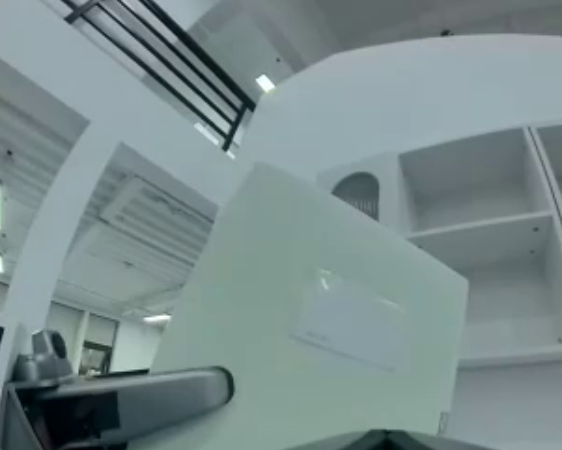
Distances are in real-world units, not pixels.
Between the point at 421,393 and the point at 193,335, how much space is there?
0.578ft

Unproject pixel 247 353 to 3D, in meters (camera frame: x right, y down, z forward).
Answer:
(-0.025, 0.080, 0.174)

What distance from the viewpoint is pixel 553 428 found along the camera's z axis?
1.172 feet

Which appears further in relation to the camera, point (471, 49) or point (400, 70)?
point (400, 70)

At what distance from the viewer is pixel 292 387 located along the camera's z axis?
0.550 ft

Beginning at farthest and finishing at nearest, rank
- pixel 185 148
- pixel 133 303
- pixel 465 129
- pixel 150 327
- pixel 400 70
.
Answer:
pixel 150 327, pixel 133 303, pixel 185 148, pixel 400 70, pixel 465 129

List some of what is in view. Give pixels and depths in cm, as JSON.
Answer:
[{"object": "box", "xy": [307, 350], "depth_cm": 18.1}]

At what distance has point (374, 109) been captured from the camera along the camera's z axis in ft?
4.989

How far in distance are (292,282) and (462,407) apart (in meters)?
0.722

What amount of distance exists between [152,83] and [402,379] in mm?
2726

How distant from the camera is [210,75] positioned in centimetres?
267.2

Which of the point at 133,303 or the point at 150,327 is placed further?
the point at 150,327

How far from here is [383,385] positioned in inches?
6.99

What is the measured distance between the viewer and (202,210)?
2199mm

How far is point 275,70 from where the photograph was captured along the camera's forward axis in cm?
395.4

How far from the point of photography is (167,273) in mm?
3942

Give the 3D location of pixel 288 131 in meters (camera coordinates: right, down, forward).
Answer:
(0.033, -0.640, 2.009)

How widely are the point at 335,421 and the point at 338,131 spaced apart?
1616 mm
